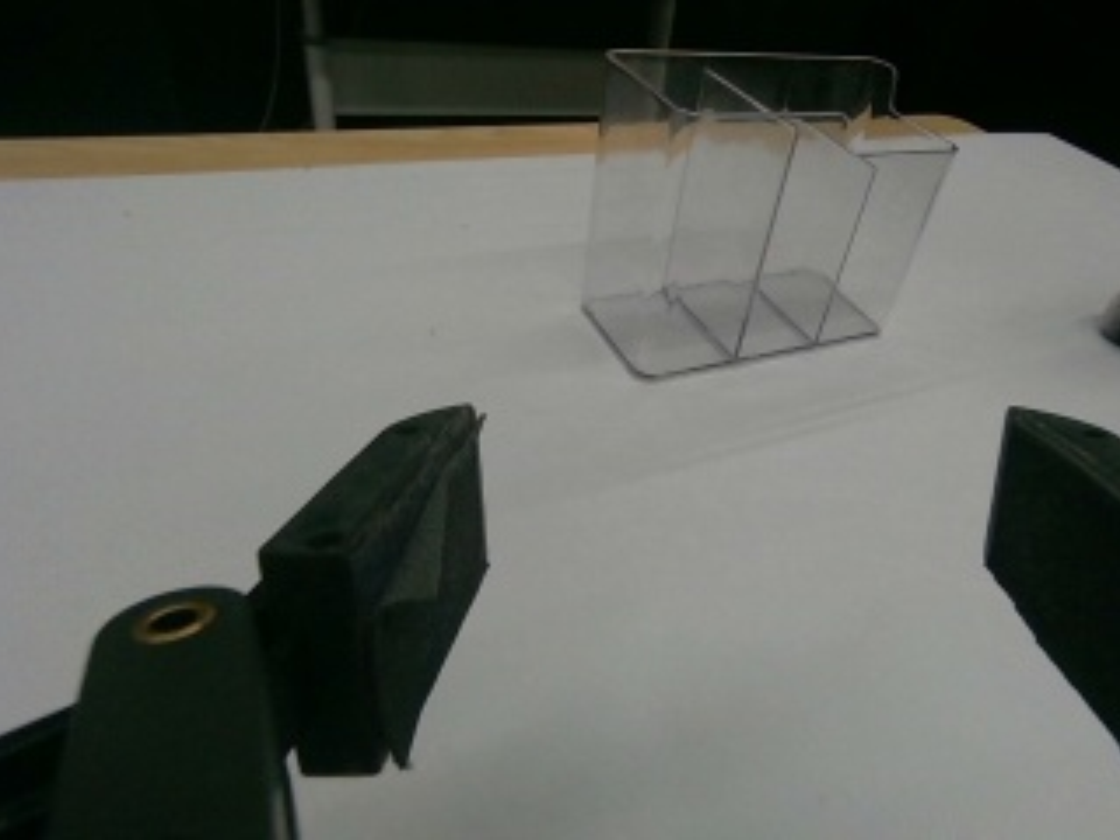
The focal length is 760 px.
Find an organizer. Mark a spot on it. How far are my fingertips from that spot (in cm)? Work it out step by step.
Where the fingertips would meet: pixel (730, 471), depth: about 11.4 cm
Organizer: pixel (764, 176), depth: about 25.2 cm
Forward = object depth - fingertip depth = 25.2 - 11.4 = 13.8 cm
Right of the fingertips: about 2.3 cm
Down from the fingertips: about -8.8 cm
Straight-line distance = sqrt(forward^2 + right^2 + down^2) = sqrt(13.8^2 + 2.3^2 + (-8.8)^2) = 16.5 cm
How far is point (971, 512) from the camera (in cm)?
26.5
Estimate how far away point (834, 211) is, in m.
0.28
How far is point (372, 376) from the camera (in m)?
0.27
